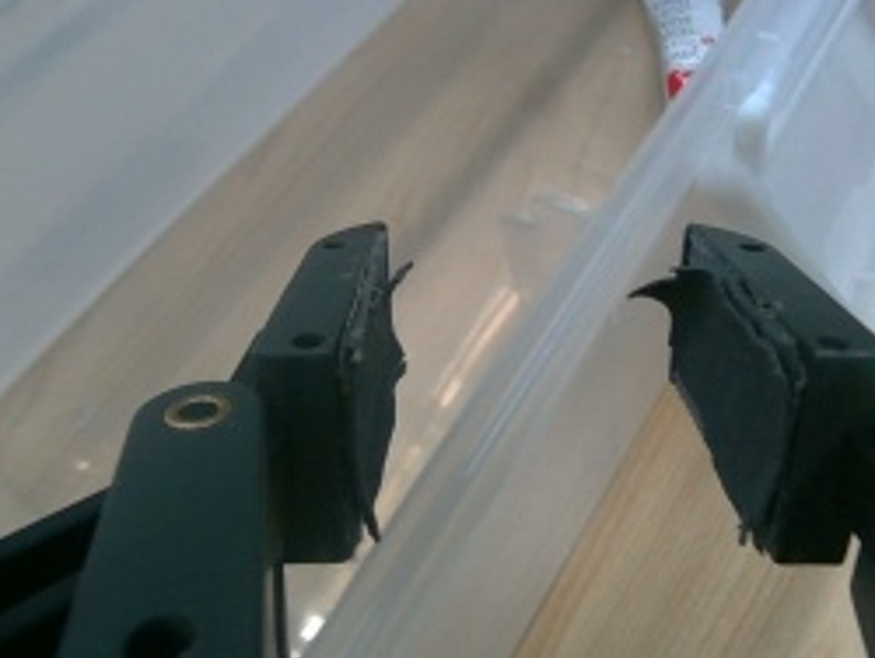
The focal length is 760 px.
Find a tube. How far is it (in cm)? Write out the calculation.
Location: (680, 12)
Opposite edges: (651, 25), (723, 7)
Apparent size = sqrt((723 - 651)**2 + (25 - 7)**2) = 74 px
Physical size ~ 2.4 cm
Depth = focal length * physical size / apparent size = 760 * 2.4 / 74 = 24.6 cm
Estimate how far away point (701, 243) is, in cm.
10.2
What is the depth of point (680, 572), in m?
0.18
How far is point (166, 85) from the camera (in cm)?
31.2
